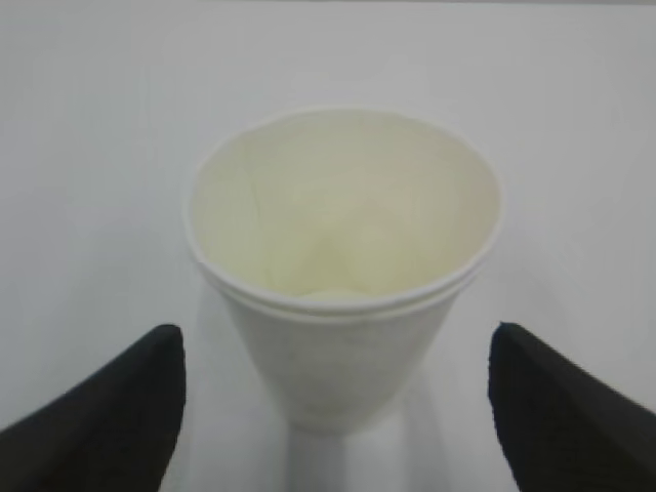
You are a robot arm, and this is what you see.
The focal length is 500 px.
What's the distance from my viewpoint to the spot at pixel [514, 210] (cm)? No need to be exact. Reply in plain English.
Somewhere near 23 cm.

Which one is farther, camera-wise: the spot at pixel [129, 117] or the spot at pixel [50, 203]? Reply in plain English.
Looks like the spot at pixel [129, 117].

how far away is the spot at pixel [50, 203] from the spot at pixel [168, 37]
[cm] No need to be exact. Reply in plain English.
roughly 17 cm

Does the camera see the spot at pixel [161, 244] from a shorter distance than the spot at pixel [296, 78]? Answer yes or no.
Yes

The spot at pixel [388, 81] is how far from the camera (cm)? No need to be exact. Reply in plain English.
About 30 cm from the camera.

